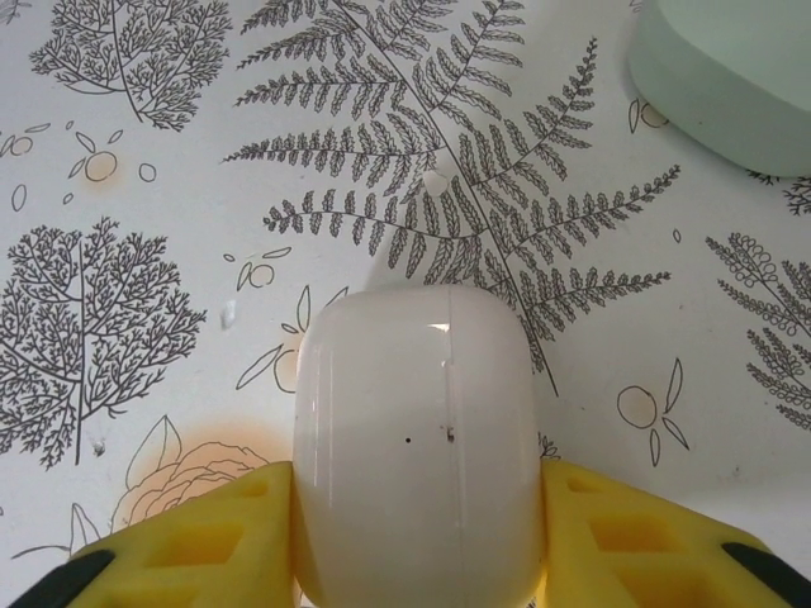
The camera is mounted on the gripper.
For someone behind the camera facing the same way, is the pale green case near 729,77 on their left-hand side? No
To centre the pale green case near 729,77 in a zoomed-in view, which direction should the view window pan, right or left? Right
